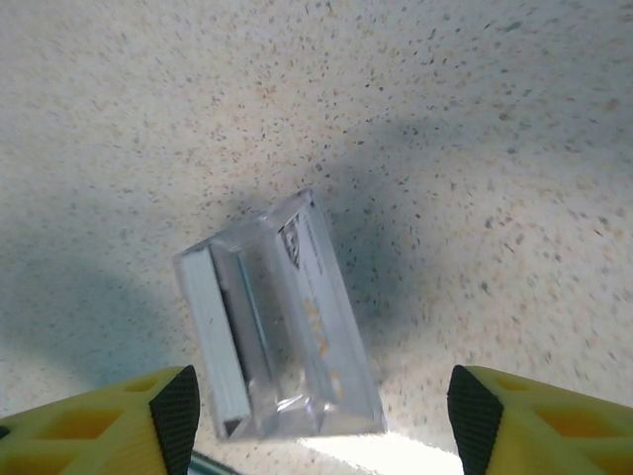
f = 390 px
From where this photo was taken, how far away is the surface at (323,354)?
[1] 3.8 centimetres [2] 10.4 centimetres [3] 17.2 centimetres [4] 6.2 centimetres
3
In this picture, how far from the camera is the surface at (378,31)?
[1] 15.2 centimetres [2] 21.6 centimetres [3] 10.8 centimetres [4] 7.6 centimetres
2
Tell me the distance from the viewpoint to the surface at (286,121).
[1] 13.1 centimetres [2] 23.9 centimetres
2
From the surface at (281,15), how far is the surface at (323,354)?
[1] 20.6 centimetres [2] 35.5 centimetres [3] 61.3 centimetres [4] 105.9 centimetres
1
